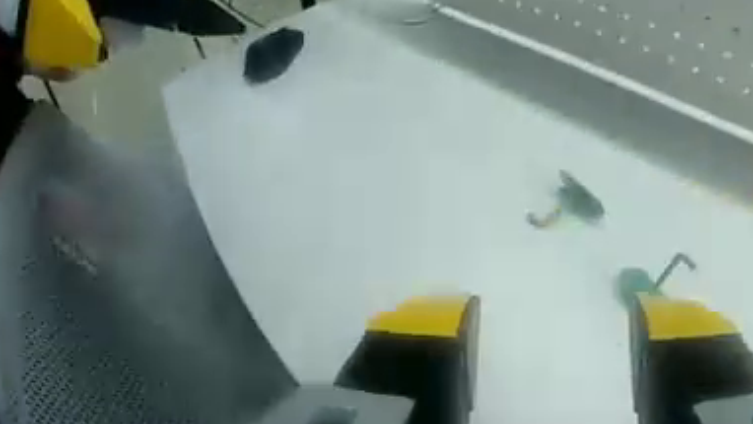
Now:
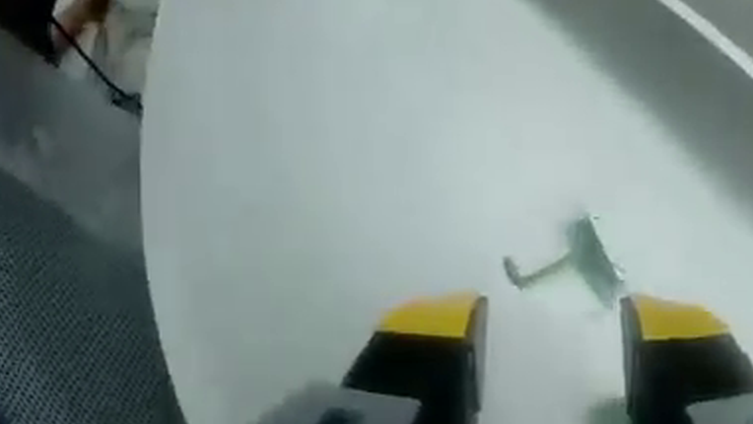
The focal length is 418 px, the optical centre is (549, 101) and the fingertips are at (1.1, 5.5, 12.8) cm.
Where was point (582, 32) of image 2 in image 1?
[528, 94]
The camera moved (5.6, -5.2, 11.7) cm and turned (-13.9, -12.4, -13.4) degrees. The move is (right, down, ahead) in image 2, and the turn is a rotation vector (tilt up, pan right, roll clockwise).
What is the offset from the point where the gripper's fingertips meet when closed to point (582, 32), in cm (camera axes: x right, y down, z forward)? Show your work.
Match in image 1: (528, 94)
Lens distortion: small
With the camera's turn undone = (528, 94) rotated by (13.9, 12.4, 13.4) degrees = (634, -4)
Shift in x = 634 − 582 = 52 px
Pixels from centre = 634 − 549 = 85 px
Depth = (focal length × move right − pixels from centre × move ahead) ÷ shift = (418 × 5.6 − 85 × 11.7) ÷ 52 = (2340.8 − 994.5) ÷ 52 = 1346.3 ÷ 52 = 25.9 cm
Right of the camera = (x − centre x) × depth ÷ focal length = (582 − 549) × 25.9 ÷ 418 = 2.0 cm
Down from the camera = (y − centre y) × depth ÷ focal length = (32 − 101) × 25.9 ÷ 418 = -4.3 cm
From the fingertips = (right, down, depth) − fingertips = (2.0, -4.3, 25.9) − (1.1, 5.5, 12.8) = (0.9, -9.8, 13.1) cm
Would closing now pinch that exact spot? no
